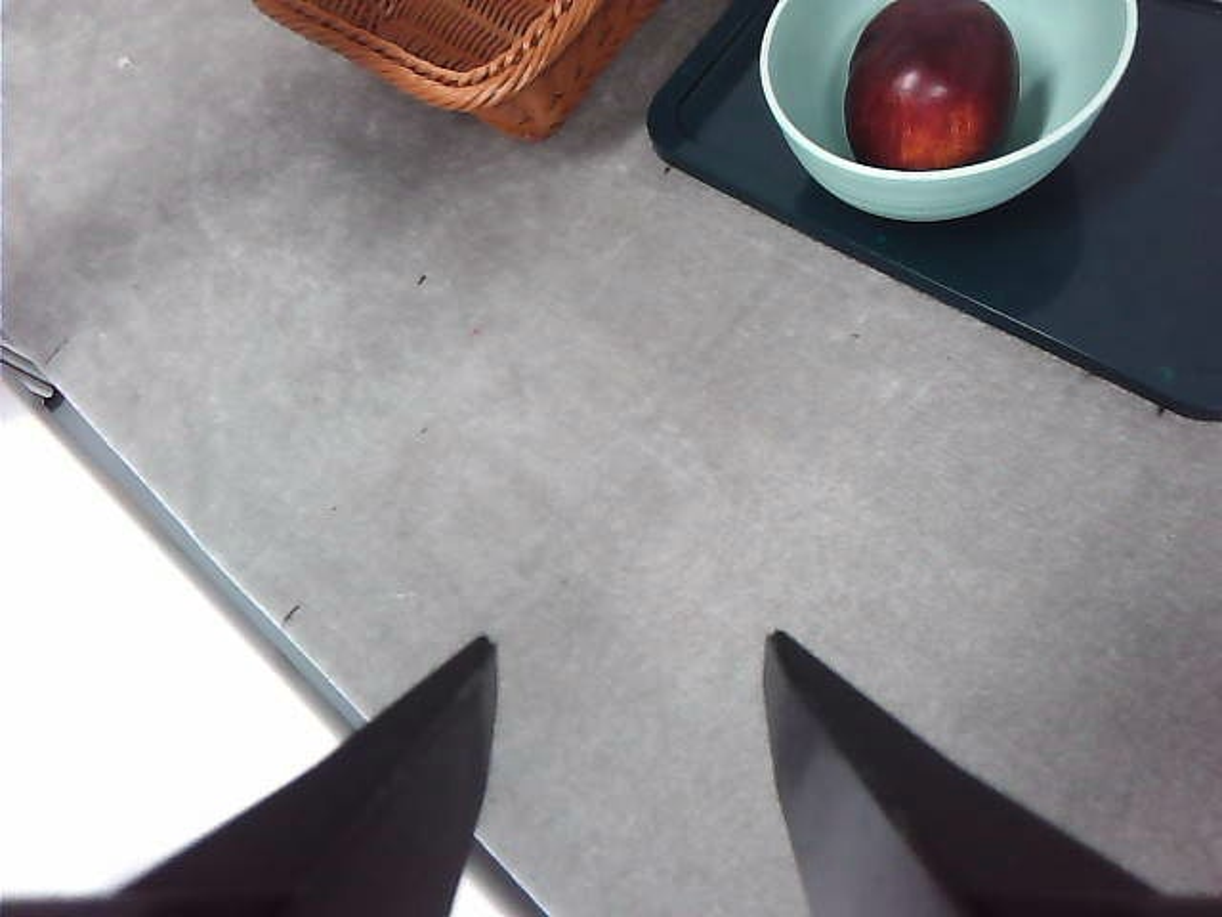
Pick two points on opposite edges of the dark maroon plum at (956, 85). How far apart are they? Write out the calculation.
Actual size ≈ 5.6 cm
Endpoints: (848, 85), (1016, 85)
Size in the image = 1016 − 848 = 168 px
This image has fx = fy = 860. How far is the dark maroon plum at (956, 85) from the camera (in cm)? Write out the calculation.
Distance = focal length × actual size ÷ size in the image = 860 × 5.6 ÷ 168 = 28.7 cm
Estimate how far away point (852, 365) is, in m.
0.322
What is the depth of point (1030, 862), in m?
0.069
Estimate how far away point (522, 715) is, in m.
0.308
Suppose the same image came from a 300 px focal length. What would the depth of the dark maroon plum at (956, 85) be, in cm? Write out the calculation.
Distance = focal length × actual size ÷ size in the image = 300 × 5.6 ÷ 168 = 10.0 cm
